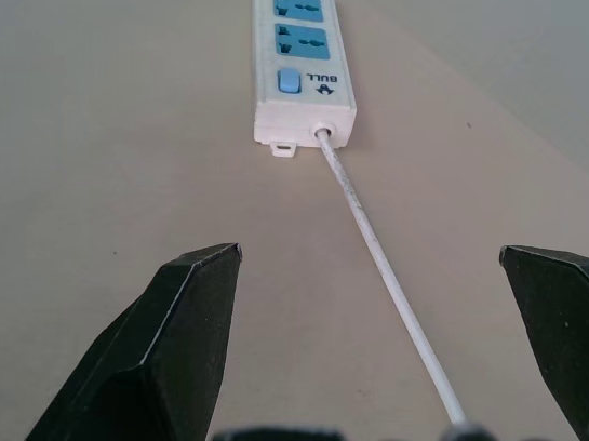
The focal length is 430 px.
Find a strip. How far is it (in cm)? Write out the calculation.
Location: (303, 42)
Endpoints: (253, 57), (345, 56)
Apparent size = √((345 - 253)² + (57 - 56)²) = 92 px
Real size ≈ 5.7 cm
Distance from the camera = focal length · real size / apparent size = 430 · 5.7 / 92 = 26.6 cm
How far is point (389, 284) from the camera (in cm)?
22.5
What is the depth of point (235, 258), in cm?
10.0
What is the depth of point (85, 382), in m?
0.057
